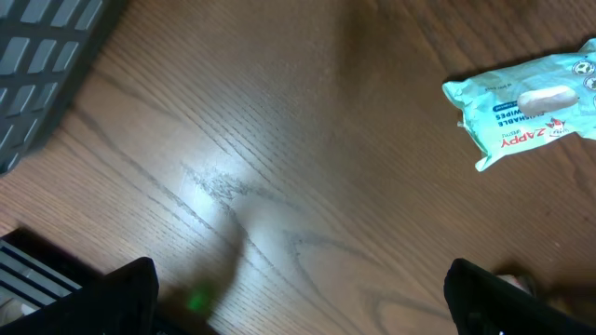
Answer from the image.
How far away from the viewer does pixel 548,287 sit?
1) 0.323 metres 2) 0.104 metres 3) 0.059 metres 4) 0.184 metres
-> 1) 0.323 metres
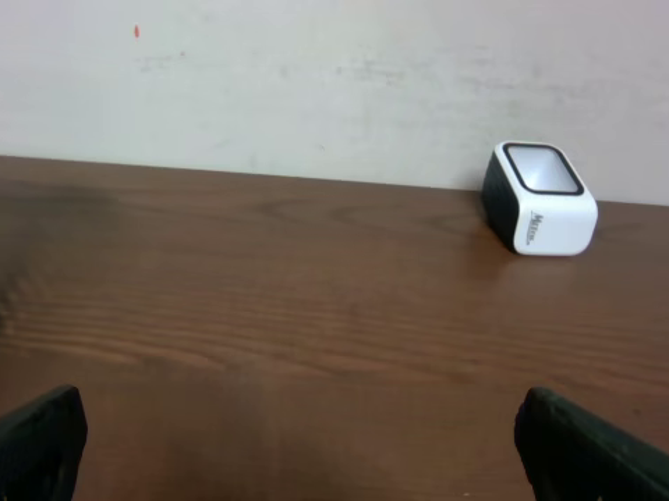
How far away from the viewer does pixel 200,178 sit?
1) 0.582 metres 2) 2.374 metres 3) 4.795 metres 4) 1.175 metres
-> 1) 0.582 metres
